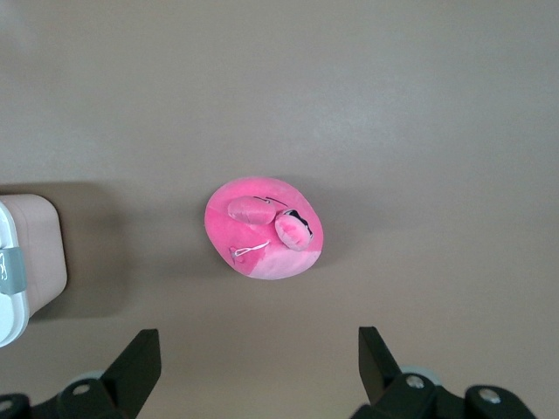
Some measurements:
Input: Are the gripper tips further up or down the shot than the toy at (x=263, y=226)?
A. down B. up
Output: A
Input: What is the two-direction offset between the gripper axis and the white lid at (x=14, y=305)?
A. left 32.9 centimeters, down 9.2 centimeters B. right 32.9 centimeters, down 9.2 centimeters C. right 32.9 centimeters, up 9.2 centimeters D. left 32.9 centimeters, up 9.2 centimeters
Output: A
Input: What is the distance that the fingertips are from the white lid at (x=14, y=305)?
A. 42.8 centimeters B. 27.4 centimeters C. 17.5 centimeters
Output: A
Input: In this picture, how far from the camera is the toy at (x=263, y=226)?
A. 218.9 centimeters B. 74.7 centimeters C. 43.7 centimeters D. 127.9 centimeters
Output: C
